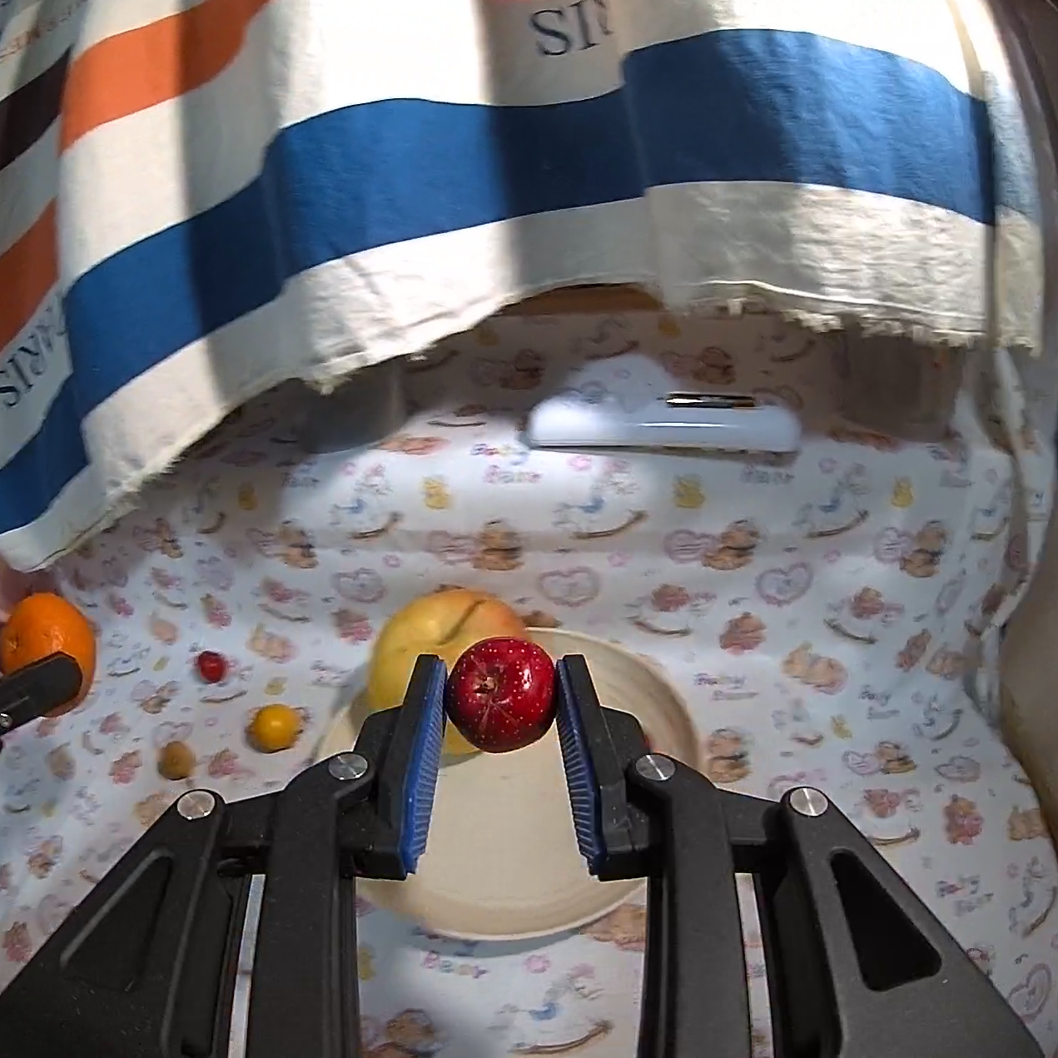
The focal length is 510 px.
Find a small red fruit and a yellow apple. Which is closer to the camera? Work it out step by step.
Small red fruit: at (502, 683), depth ~ 10.9 cm
Yellow apple: at (442, 623), depth ~ 25.5 cm
Comparison: 10.9 < 25.5
Answer: small red fruit
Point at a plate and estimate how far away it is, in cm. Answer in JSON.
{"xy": [502, 871], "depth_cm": 19.8}
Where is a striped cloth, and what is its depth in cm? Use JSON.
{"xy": [169, 196], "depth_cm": 17.1}
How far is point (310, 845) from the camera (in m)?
0.057
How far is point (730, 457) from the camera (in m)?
0.234
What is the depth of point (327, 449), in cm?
30.5
